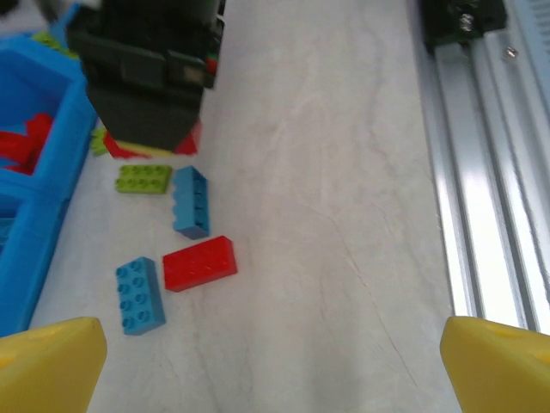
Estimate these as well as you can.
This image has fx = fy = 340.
On a centred gripper, which side is a bumper pad against the blue brick at 140,294 least needed, left or right?
Right
Would at least one of these be false in the camera view: 'the blue brick at 140,294 is right of the gripper', 'the gripper is left of the blue brick at 140,294'?
Yes
